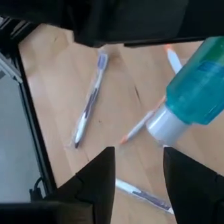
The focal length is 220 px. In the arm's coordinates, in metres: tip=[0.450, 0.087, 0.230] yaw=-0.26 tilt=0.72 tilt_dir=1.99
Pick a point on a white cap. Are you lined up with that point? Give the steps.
White cap: pixel (166, 126)
Going straight down, the gripper lands at: (208, 158)
Gap right in the picture: about 0.007 m, after correcting for the viewing angle (in raw pixels, the point is left of the landing spot)
Gap up in the picture: about 0.018 m
Picture right, in the arm's axes = (cos(yaw), sin(yaw)) = (cos(-0.26), sin(-0.26)) = (0.966, -0.257)
Picture up, in the arm's axes = (-sin(yaw), cos(yaw)) = (0.257, 0.966)
Move = gap right * picture right + gap up * picture up = 0.007 * (0.966, -0.257) + 0.018 * (0.257, 0.966) = (0.011, 0.016) m
Target = tip + move = (0.450, 0.087) + (0.011, 0.016) = (0.461, 0.103) m
Length of the move = sqrt(0.011^2 + 0.016^2) = 0.019 m
Lined up (within 0.02 m)? 0.019 < 0.02, so yes
